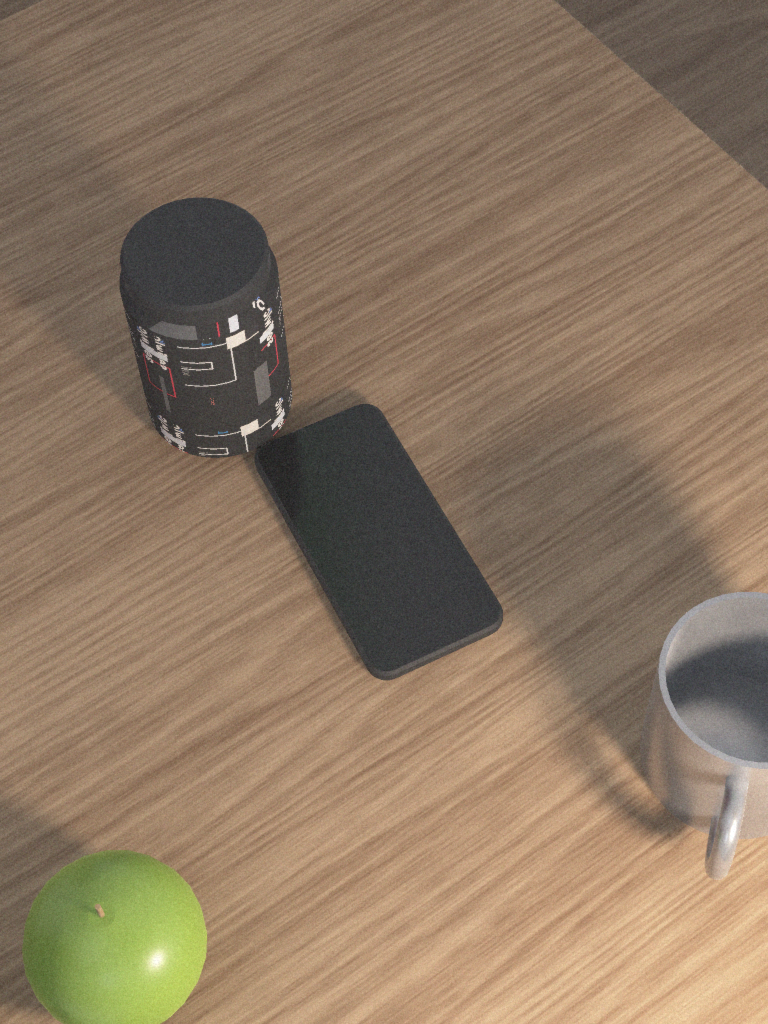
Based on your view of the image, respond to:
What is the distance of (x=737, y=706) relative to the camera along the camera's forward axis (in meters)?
0.84

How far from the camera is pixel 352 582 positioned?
883 millimetres

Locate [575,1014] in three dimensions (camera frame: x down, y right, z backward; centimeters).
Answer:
(22.5, 8.6, -77.1)

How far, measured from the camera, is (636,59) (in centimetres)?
202.6

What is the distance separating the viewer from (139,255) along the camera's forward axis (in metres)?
0.84

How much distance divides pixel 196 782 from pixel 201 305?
23.0 centimetres

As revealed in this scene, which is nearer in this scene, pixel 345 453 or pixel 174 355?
pixel 174 355

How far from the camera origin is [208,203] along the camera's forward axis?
862mm

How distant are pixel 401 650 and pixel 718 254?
321 millimetres

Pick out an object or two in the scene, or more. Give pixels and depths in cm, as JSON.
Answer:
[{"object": "phone", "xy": [378, 541], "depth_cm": 89.6}]

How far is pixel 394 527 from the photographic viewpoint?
2.953 feet

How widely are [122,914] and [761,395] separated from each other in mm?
454

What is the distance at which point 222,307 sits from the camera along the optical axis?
0.83 m

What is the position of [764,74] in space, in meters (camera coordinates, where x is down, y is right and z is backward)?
(-0.510, 0.444, -2.008)

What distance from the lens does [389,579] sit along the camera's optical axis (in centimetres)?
88.3

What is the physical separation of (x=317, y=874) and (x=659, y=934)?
0.16 meters

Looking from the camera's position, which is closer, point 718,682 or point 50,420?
point 718,682

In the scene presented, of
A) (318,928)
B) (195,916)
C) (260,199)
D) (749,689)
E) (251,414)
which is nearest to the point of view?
(195,916)
